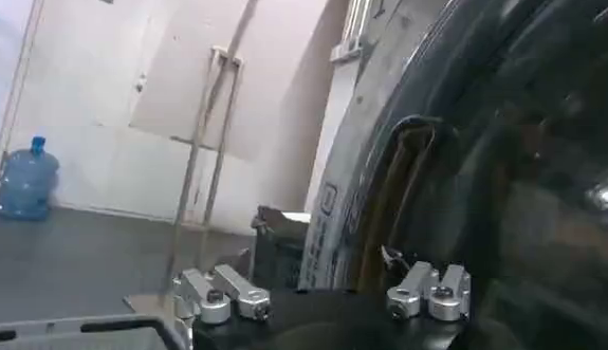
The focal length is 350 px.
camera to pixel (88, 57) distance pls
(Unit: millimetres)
Roughly 2729 mm from the viewpoint.
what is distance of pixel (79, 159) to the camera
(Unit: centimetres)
It's 275.7 cm away.
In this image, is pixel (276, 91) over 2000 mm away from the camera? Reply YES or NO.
NO
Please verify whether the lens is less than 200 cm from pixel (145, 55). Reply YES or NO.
NO
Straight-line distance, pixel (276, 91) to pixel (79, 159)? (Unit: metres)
Around 2.114 m.
